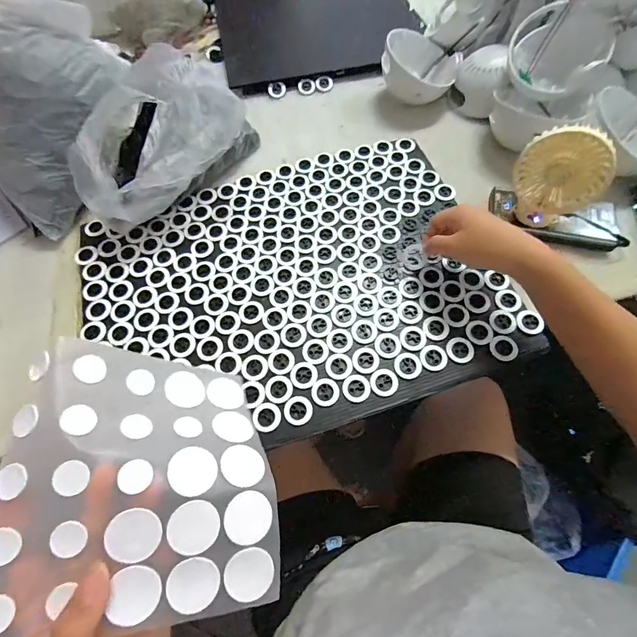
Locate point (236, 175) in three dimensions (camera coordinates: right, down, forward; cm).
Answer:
(-11.6, -20.2, 51.4)

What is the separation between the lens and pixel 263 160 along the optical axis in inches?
20.85

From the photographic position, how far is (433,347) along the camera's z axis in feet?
1.286

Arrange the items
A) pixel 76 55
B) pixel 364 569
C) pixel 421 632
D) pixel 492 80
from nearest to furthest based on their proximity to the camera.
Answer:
pixel 421 632 → pixel 364 569 → pixel 76 55 → pixel 492 80

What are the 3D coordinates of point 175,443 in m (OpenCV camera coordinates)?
(-0.088, 0.077, 0.224)

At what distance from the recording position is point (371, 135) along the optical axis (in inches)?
21.93

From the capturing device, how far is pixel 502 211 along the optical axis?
1.518ft

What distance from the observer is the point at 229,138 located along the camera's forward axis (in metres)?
0.431

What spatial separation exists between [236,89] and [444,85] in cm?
33.2

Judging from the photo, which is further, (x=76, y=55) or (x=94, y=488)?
(x=76, y=55)

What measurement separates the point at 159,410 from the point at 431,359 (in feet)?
0.884

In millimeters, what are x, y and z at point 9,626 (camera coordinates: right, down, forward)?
(-153, 153, 180)

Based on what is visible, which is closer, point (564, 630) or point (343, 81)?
point (564, 630)

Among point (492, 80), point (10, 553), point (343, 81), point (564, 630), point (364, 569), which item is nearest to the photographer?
point (10, 553)

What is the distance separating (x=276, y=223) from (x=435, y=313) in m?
0.229

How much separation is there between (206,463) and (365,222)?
0.351m

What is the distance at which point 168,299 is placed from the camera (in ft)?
1.405

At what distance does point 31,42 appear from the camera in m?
0.396

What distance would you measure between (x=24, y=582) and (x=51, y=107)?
469mm

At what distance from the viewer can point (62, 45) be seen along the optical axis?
1.360ft

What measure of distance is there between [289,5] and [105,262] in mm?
646

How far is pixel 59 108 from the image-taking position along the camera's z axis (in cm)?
42.1
